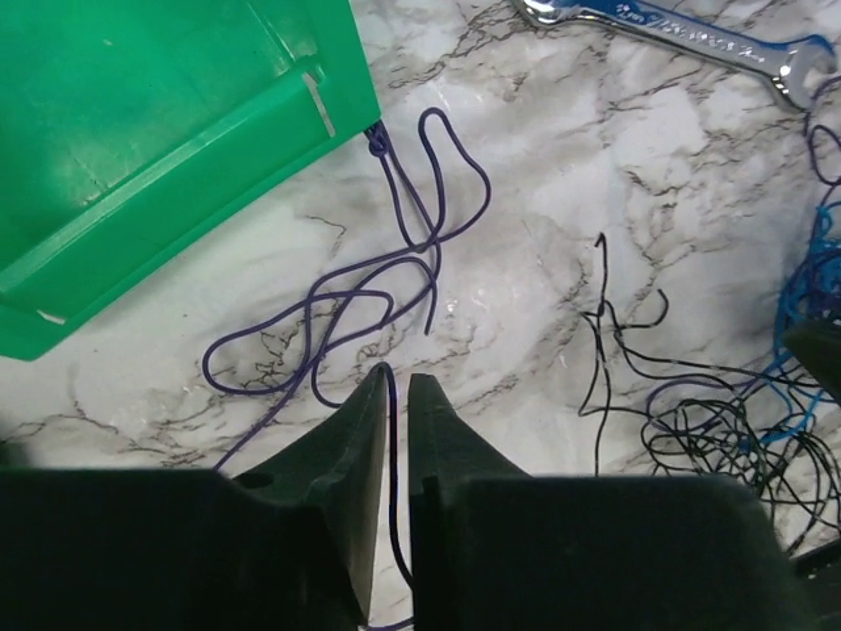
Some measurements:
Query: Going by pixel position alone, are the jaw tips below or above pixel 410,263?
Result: In the frame, the jaw tips are below pixel 410,263.
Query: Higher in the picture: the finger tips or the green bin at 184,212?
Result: In the picture, the green bin at 184,212 appears higher than the finger tips.
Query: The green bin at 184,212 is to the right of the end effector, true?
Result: No
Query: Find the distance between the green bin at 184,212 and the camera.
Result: Estimated at 134 millimeters.
